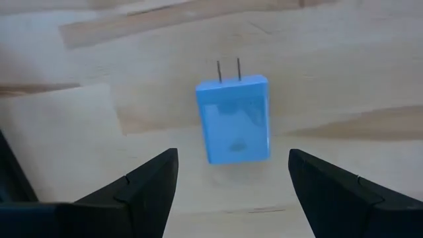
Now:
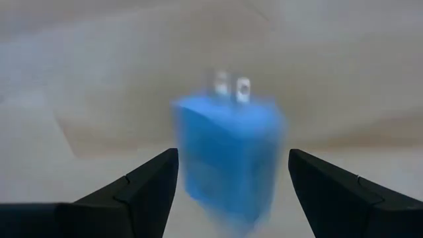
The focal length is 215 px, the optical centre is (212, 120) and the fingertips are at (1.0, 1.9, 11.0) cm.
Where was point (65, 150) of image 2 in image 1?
[117, 129]
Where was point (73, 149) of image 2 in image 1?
[123, 128]
